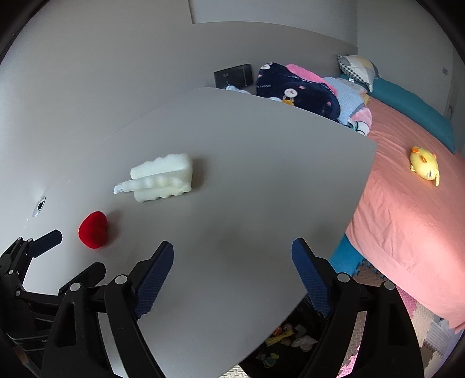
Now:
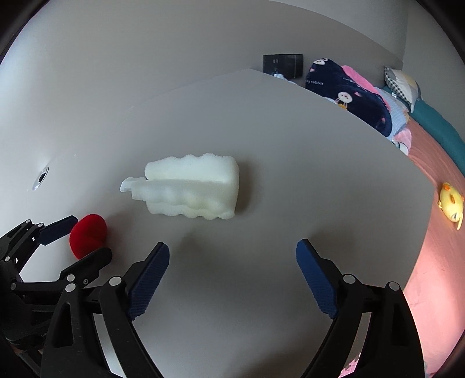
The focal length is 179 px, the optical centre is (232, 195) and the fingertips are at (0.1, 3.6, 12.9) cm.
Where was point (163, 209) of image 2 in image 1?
[146, 195]
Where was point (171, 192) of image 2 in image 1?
[149, 179]
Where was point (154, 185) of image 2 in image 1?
[138, 179]
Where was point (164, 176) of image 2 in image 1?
[143, 174]
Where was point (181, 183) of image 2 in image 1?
[155, 175]
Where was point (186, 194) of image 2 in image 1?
[158, 178]
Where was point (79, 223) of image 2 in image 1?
[85, 220]
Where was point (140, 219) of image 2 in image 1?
[132, 209]
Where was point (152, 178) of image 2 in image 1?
[136, 177]
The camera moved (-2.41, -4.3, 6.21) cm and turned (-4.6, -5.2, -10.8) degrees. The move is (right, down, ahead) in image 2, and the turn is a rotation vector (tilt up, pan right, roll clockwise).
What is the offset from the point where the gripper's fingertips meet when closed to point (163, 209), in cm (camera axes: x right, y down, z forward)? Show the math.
Same point in image 1: (146, 195)
Lens distortion: small
Without the rotation = (146, 195) rotated by (4.6, 5.2, 10.8) degrees = (167, 167)
Parallax in y = 167 − 209 = -42 px
Pixels from centre = 167 − 195 = -28 px
Depth = (focal length × move down − pixels from centre × move ahead) ÷ parallax = (179 × (-4.3) − (-28) × 6.21) ÷ (-42) = (-769.7 − (-173.88)) ÷ (-42) = -595.82 ÷ (-42) = 14.2 cm
Right of the camera ≈ -5.8 cm
Down from the camera ≈ 1.2 cm
From the fingertips = (right, down, depth) − fingertips = (-5.8, 1.2, 14.2) − (0.1, 3.6, 12.9) = (-5.9, -2.4, 1.3) cm
Would the fingertips close on that exact spot? no
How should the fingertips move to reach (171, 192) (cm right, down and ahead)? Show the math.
Same point in image 1: (149, 179)
Lens distortion: too large to triangulate
Estimated depth ≈ 11.8 cm
Right of the camera ≈ -4.2 cm
Down from the camera ≈ -0.2 cm
From the fingertips = (right, down, depth) − fingertips = (-4.2, -0.2, 11.8) − (0.1, 3.6, 12.9) = (-4.3, -3.8, -1.1) cm
Would the fingertips close on that exact spot? no
